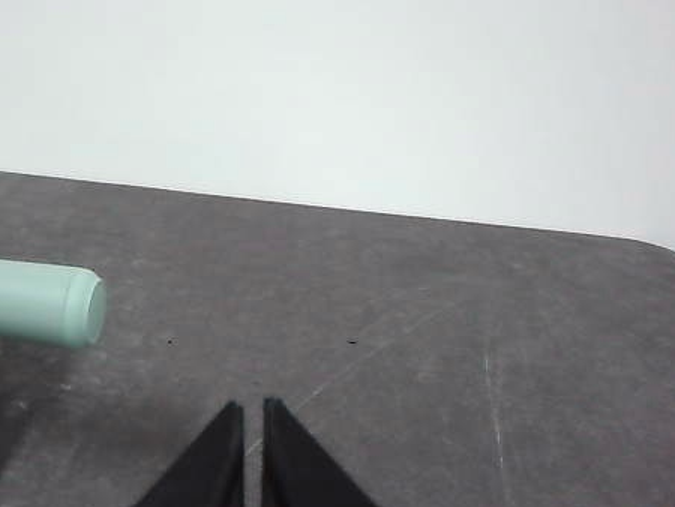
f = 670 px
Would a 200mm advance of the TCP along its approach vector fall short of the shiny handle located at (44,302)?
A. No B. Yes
A
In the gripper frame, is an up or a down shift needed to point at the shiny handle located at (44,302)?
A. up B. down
B
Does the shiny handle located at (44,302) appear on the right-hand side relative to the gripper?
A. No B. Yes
A
